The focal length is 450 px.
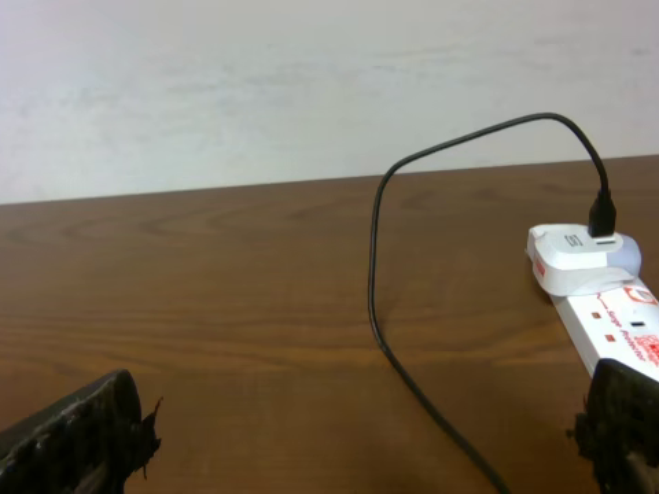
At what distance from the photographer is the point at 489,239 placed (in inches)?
16.68

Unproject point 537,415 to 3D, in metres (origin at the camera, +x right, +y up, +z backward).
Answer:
(0.126, -0.102, -0.262)

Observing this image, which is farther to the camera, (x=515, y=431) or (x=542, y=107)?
(x=542, y=107)

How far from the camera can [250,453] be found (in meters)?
0.273

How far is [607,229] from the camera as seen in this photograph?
310 mm

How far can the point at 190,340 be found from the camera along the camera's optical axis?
37.2 centimetres

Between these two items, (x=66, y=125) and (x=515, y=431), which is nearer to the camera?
(x=515, y=431)

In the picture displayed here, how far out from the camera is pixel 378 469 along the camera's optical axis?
0.250 meters

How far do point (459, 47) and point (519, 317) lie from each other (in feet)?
1.147

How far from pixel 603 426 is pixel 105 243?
0.569 metres

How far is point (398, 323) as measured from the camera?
0.348 metres

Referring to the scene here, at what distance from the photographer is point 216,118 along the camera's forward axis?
60.5cm

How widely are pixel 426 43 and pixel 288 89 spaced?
18.0 cm

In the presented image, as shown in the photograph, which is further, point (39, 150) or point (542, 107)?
point (39, 150)

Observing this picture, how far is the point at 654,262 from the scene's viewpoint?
36.2 cm

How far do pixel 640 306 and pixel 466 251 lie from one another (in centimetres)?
15.2

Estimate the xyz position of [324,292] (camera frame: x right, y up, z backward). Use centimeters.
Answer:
(-0.4, -4.1, -39.6)

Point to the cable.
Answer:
(380, 340)
